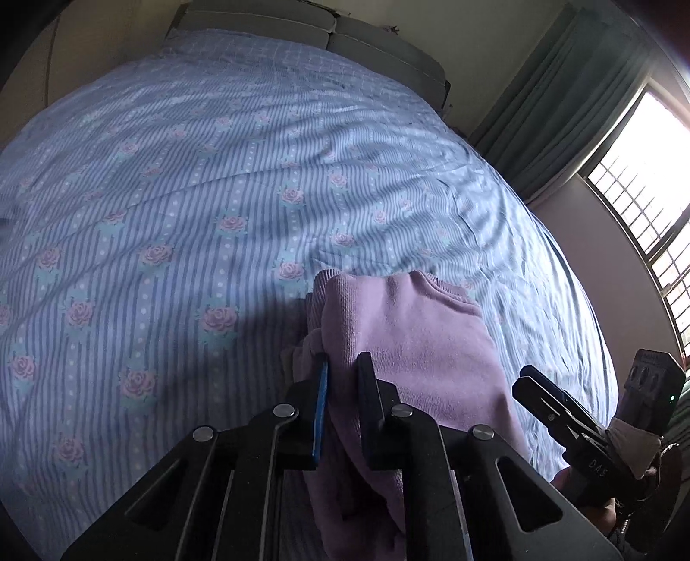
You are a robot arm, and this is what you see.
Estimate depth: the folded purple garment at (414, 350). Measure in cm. 14.7 centimeters
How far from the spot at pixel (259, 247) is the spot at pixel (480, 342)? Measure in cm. 17.9 centimeters
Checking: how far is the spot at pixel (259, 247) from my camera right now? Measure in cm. 19.0 centimeters
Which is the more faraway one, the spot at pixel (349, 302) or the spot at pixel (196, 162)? the spot at pixel (196, 162)
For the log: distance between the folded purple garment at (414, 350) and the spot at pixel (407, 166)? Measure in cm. 37.2 centimeters
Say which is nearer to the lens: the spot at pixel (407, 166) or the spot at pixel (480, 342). the spot at pixel (480, 342)
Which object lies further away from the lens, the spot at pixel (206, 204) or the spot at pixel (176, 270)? the spot at pixel (206, 204)
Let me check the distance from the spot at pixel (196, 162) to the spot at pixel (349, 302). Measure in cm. 22.1 centimeters
